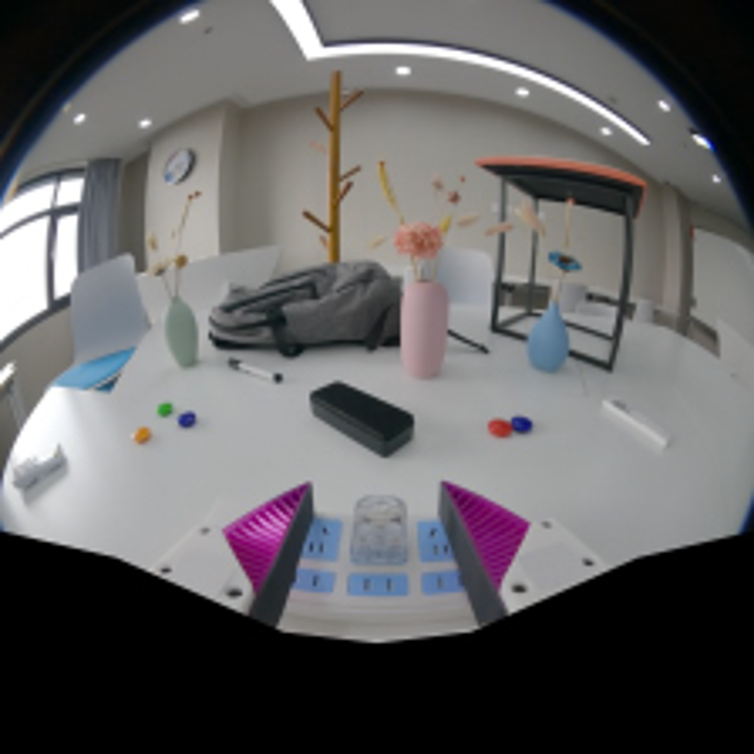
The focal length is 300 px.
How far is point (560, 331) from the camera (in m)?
0.476
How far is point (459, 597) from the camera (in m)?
0.133
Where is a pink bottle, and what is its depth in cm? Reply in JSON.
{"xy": [425, 304], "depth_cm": 43.4}
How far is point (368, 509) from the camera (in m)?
0.150
